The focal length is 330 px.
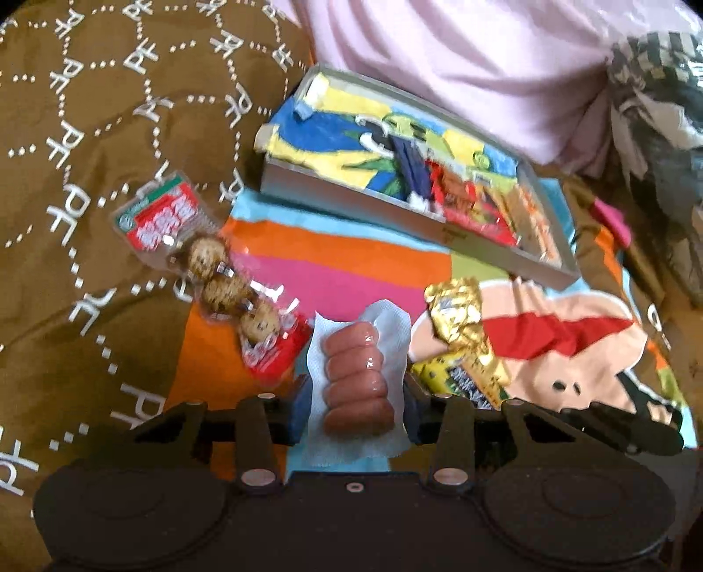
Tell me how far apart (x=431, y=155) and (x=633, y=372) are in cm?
34.0

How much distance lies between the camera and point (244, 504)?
2.03 inches

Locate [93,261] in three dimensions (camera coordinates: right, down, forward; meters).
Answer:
(-0.146, -0.024, 0.139)

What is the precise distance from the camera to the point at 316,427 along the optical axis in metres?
0.136

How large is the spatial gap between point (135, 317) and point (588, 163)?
737 mm

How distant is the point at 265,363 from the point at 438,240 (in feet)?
0.595

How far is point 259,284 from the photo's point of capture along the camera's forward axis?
0.207 m

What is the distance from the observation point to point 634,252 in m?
0.379

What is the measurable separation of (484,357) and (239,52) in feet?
1.116

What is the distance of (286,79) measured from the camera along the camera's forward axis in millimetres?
267

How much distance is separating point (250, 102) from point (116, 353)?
217mm

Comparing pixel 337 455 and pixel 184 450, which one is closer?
pixel 184 450

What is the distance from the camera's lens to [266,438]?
0.242ft

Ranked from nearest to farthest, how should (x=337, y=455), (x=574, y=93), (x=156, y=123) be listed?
(x=337, y=455) < (x=156, y=123) < (x=574, y=93)

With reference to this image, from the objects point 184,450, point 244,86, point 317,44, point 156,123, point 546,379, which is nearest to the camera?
point 184,450

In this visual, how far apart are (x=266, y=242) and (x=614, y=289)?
42.6cm

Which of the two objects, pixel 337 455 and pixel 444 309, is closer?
pixel 337 455

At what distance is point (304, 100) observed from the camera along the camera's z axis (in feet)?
1.030

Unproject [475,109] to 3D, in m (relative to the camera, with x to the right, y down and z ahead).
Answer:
(0.190, -0.308, 0.432)

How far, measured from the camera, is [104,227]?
14.6 cm

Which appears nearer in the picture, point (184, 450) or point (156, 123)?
point (184, 450)

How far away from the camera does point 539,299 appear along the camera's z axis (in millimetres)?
319

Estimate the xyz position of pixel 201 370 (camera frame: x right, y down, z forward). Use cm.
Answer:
(-8.6, 3.8, 16.7)
